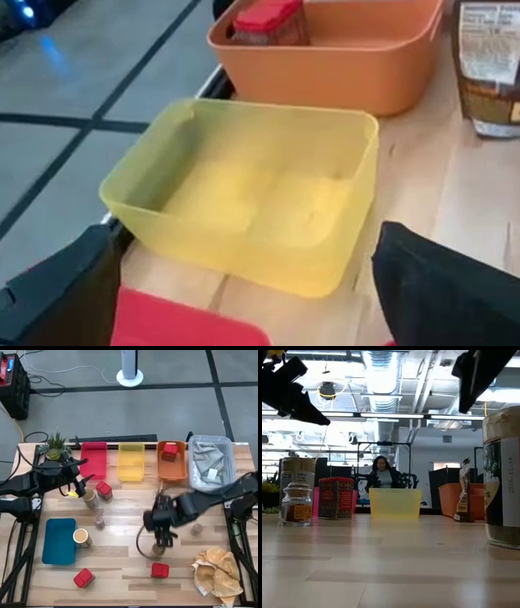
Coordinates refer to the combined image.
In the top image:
[request] Is the brown pouch near (507, 57) less than 0.51 m from the gripper's fingertips?
[reply] yes
